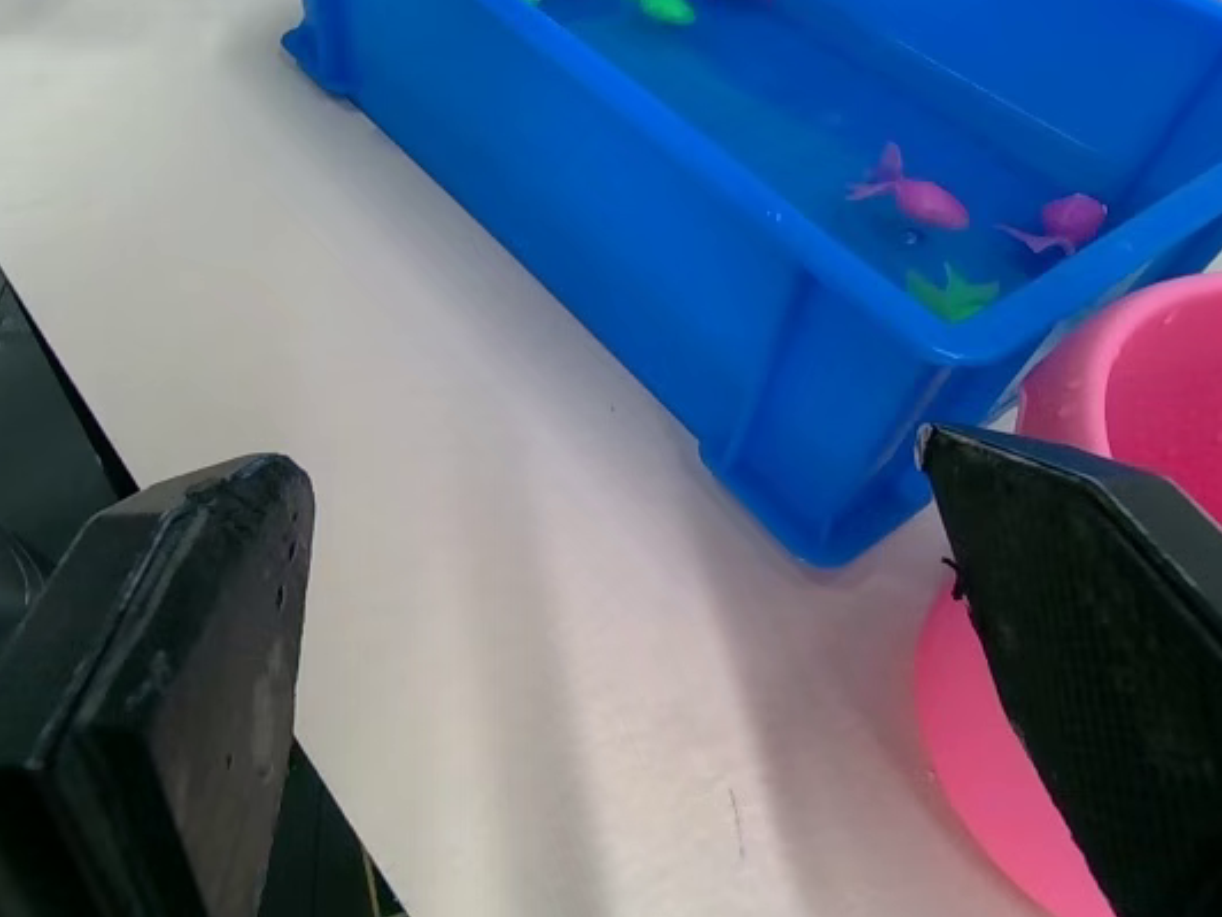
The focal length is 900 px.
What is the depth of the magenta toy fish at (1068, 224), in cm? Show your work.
True size ~ 2.8 cm
Edge pixels: (1026, 244), (1105, 207)
Size in the image = sqrt((1105 - 1026)**2 + (244 - 207)**2) = 87 px
Depth = focal length * true size / size in the image = 900 * 2.8 / 87 = 29.0 cm
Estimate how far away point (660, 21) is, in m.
0.359
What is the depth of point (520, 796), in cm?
19.0
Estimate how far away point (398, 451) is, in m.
0.242
